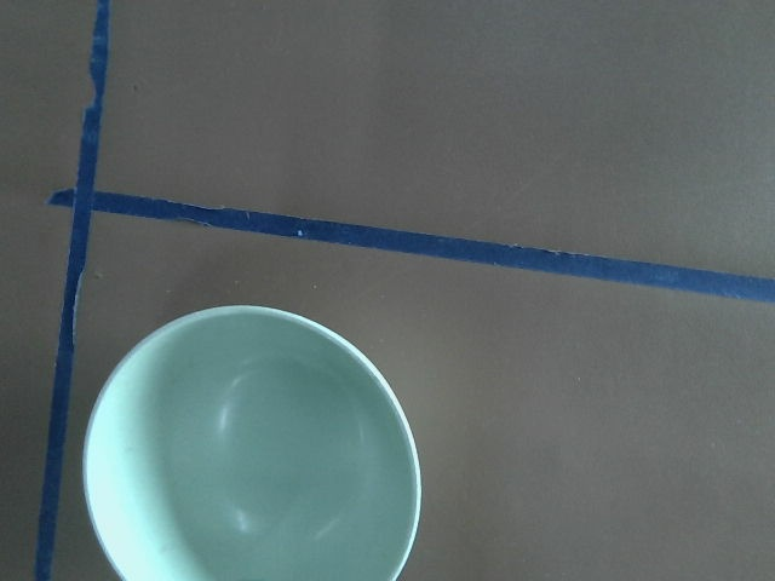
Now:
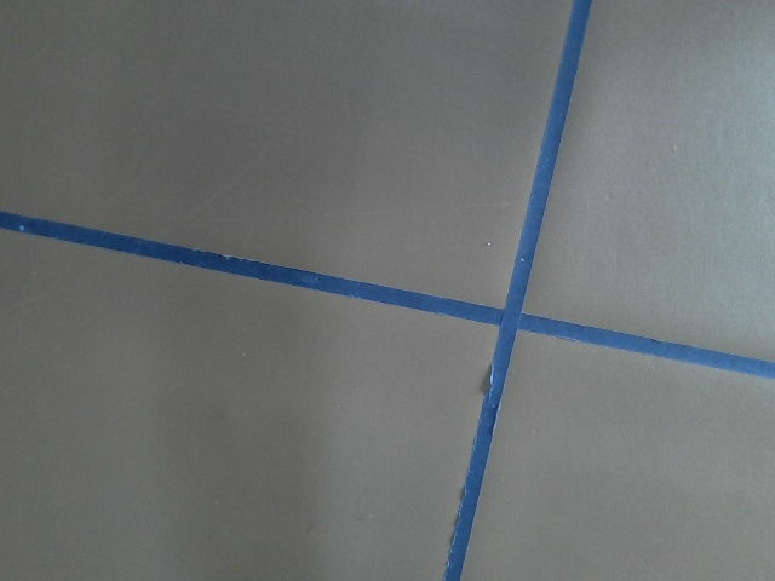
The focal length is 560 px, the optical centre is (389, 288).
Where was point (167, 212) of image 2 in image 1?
[477, 201]
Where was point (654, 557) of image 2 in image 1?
out of view
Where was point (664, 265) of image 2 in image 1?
out of view
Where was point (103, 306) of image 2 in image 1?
[399, 324]
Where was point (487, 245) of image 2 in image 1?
out of view
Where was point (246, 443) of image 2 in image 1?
[585, 497]
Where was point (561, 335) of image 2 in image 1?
out of view
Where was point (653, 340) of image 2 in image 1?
out of view
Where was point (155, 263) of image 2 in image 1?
[462, 266]
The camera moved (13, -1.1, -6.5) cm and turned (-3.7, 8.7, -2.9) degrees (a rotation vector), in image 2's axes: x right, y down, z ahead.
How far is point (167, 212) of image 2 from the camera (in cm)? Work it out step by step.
In image 1: (477, 201)
Lens distortion: small
Corrected for the turn = (477, 201) rotated by (3.7, -8.7, 2.9) degrees = (397, 167)
Disparity in x = 397 - 167 = 230 px
Pixels from centre = 397 - 389 = 8 px
Depth = (focal length · move right - pixels from centre · move ahead) / disparity = (560 · 13 - 8 · (-6.5)) / 230 = (7280 - (-52)) / 230 = 7332 / 230 = 31.9 cm
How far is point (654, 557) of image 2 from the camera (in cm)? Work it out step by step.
In image 1: out of view, so can't triangulate
Depth by eye ≈ 34.6 cm
